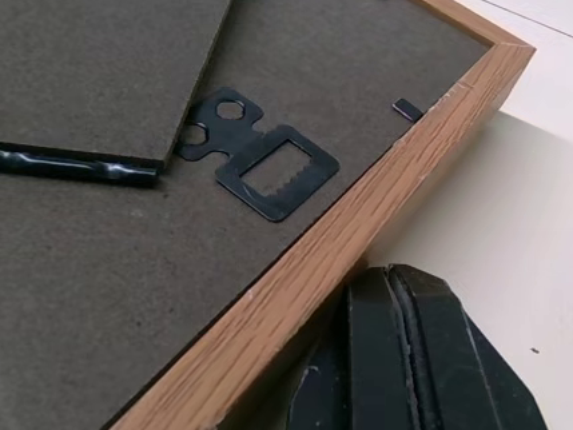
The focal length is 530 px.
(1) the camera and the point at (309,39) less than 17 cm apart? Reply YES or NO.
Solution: YES
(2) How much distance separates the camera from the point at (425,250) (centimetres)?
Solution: ~12 cm
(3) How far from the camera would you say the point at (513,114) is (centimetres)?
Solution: ~16 cm
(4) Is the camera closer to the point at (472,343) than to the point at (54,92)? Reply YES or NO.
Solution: YES
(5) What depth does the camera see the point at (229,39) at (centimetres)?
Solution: ~13 cm
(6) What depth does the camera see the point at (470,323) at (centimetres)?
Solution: ~7 cm
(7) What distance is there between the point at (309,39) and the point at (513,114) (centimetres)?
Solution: ~7 cm
